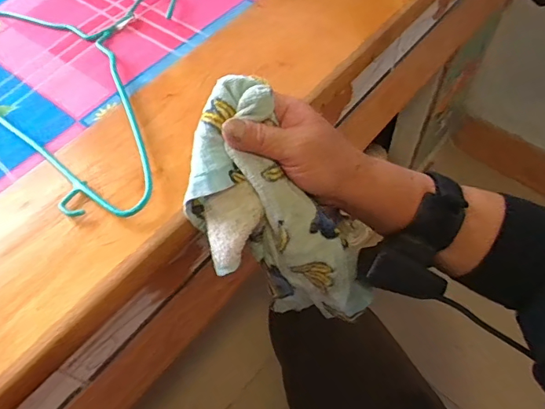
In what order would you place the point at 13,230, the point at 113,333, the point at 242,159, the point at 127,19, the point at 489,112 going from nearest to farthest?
the point at 242,159 < the point at 13,230 < the point at 113,333 < the point at 127,19 < the point at 489,112

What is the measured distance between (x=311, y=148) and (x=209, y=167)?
7.3 centimetres

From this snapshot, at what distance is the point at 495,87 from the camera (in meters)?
1.104

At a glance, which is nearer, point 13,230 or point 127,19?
point 13,230

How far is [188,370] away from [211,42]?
0.782 metres

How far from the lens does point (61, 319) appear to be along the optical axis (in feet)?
1.034

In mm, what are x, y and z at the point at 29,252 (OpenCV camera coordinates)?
(-182, 36, 340)

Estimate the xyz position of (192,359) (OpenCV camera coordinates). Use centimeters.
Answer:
(-18.1, 34.8, 102.0)

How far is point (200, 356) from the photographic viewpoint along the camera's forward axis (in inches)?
40.28

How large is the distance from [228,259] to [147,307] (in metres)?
0.125

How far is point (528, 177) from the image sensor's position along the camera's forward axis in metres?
1.243

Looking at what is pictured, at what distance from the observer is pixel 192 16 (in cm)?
49.8

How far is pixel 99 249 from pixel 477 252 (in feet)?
0.950

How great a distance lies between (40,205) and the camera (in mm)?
362

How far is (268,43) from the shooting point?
449 millimetres

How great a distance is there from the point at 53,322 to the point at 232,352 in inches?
29.68

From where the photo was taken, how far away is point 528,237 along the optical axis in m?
0.393

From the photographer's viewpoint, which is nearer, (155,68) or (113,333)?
(113,333)

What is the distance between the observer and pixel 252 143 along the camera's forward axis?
0.315 m

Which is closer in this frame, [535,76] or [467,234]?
[467,234]

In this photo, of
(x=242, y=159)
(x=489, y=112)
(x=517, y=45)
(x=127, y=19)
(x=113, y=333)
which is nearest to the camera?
(x=242, y=159)

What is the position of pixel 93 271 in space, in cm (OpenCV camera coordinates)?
(-13.1, 4.9, 33.1)

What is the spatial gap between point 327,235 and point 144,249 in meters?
0.138
